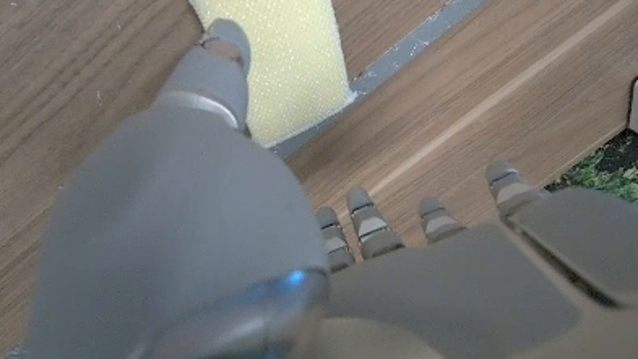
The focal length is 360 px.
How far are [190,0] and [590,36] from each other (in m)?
0.339

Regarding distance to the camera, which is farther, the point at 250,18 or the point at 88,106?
the point at 88,106

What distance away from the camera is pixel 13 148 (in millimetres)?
216

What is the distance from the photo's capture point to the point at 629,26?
0.324 m

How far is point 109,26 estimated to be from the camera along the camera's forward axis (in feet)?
0.640

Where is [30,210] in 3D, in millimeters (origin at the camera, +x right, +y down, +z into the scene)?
(-188, 18, 242)

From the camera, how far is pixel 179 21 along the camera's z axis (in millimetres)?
204

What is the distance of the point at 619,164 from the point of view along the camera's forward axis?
41.1 cm

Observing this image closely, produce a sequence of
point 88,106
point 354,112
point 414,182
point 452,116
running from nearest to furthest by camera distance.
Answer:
point 88,106, point 354,112, point 452,116, point 414,182

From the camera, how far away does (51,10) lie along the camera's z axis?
183mm

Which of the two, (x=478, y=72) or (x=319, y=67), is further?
(x=478, y=72)

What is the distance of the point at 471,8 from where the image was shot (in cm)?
25.9

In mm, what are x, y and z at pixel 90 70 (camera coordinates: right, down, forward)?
(-129, -57, 205)

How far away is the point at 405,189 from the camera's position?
1.151 feet

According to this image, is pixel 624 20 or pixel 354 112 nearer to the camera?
pixel 354 112

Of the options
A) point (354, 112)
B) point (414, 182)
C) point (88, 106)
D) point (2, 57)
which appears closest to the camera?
point (2, 57)

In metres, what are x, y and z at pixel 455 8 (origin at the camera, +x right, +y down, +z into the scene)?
(0.100, -0.115, 0.255)

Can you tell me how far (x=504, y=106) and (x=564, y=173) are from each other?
17.0 centimetres

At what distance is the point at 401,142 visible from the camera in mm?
314

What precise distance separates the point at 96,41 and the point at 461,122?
283 millimetres

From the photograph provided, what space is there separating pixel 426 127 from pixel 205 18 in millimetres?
199

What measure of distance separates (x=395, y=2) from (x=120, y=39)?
0.560ft

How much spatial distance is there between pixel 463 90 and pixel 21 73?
0.992 ft
